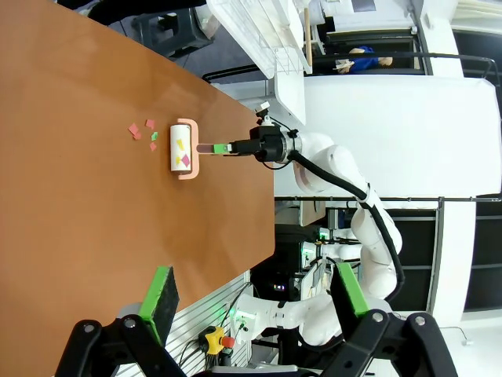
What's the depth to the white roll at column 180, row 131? ~58.5 centimeters.
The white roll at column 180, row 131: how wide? ~4.4 centimeters.
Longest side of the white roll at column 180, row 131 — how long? ~10.1 centimeters.
